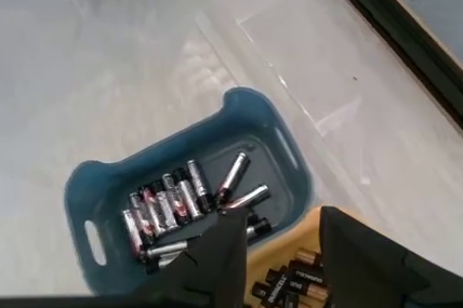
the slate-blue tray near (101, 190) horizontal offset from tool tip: 12.5 centimeters to the left
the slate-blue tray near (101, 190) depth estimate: 26.8 centimeters
